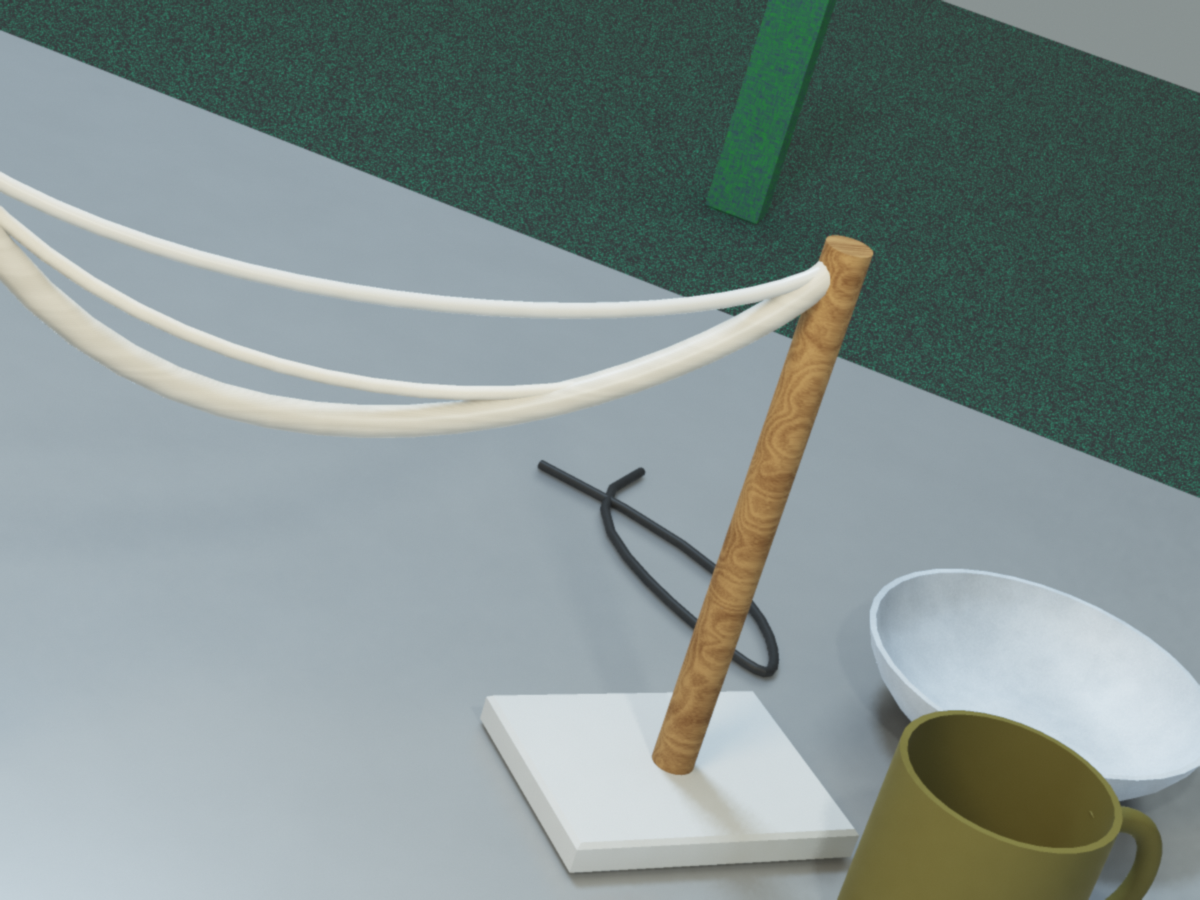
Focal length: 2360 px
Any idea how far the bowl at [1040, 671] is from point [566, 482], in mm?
253
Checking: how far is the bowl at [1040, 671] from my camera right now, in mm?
1135
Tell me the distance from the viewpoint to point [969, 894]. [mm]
858
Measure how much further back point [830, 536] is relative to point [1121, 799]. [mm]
196
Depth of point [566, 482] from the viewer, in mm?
1194
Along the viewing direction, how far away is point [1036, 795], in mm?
928
